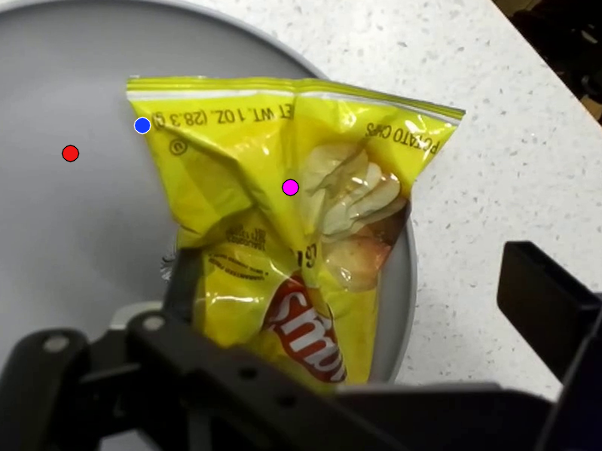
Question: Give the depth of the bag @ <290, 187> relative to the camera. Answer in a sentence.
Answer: It's about 20.3 cm away.

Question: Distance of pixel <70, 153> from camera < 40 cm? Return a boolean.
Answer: True

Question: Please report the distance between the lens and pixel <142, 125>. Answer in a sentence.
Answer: Pixel <142, 125> sits about 17.8 cm away.

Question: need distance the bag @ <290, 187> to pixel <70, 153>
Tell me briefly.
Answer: Approximately 9.5 cm.

